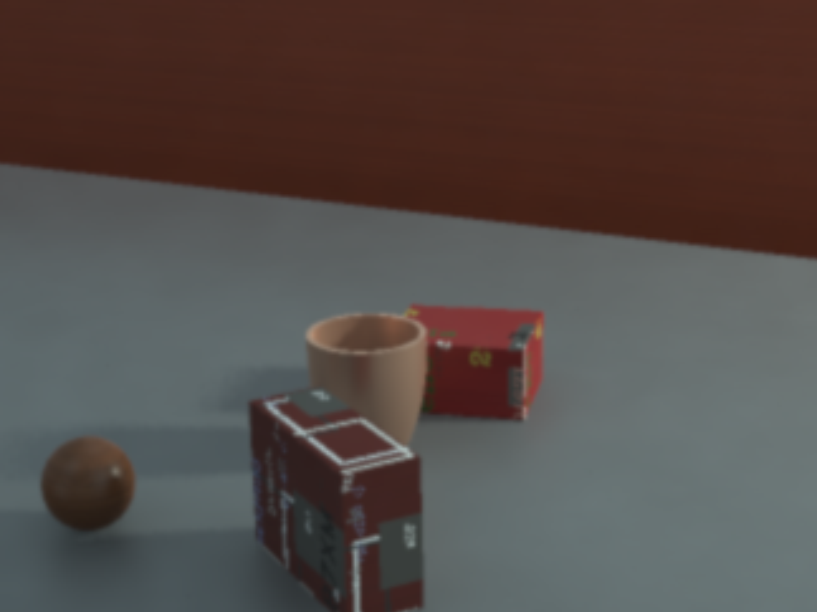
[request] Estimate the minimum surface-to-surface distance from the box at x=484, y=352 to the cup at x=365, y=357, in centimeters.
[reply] 2.0 centimeters
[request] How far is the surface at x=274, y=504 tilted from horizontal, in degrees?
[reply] 90 deg
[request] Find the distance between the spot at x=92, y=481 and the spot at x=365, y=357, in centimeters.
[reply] 14.3 centimeters
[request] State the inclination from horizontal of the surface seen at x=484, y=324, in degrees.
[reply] 0 deg
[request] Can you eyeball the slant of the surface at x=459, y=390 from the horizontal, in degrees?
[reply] 90 deg
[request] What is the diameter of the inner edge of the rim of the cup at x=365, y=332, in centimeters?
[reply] 5.3 centimeters
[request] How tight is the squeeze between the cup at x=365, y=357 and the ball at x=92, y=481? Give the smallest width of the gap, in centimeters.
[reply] 10.2 centimeters
